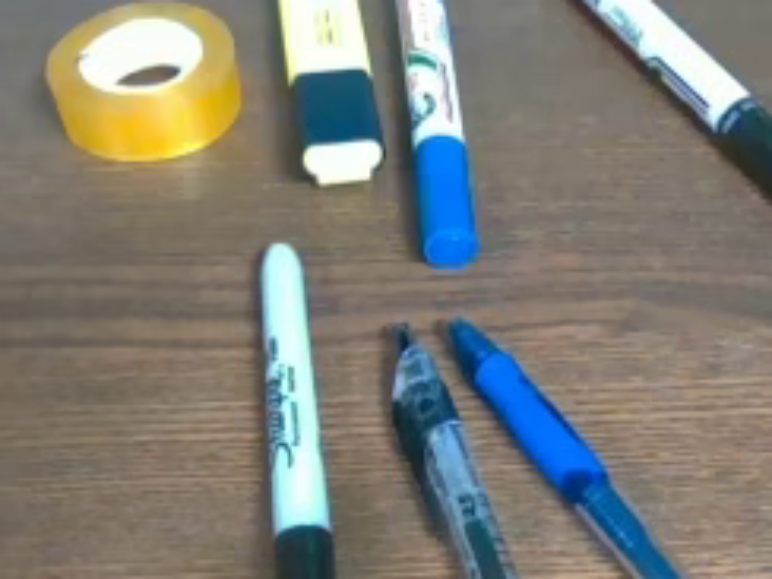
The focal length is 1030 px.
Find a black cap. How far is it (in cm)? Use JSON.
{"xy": [757, 140], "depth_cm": 29.8}
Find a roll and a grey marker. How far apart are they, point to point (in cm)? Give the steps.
Roll: at (143, 64), depth ~ 30.8 cm
Grey marker: at (425, 412), depth ~ 23.9 cm
Difference in the image plane ~ 12.9 cm
Depth difference = 30.8 - 23.9 = 6.9 cm
Total distance = sqrt(difference in the image plane**2 + depth difference**2) = sqrt(12.9**2 + 6.9**2) = 14.6 cm
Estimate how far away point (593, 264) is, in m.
0.28
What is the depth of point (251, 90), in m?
0.33
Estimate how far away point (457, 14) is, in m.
0.35
